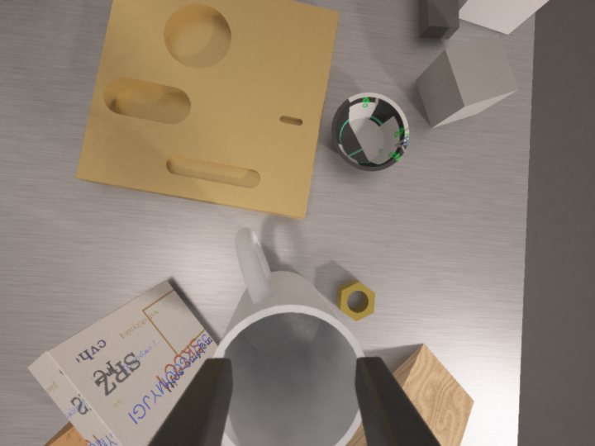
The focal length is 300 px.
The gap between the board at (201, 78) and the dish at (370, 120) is 0.4 inches.
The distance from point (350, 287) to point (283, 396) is 3.4 inches.
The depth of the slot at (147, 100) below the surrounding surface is 0.6 inches.
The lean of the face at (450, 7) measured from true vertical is 90°.
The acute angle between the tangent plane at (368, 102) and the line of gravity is 22°.
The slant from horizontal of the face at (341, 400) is 90°.
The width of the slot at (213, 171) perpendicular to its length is 0.5 inches.
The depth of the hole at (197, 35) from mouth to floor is 0.4 inches.
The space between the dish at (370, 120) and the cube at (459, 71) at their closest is 1.2 inches.
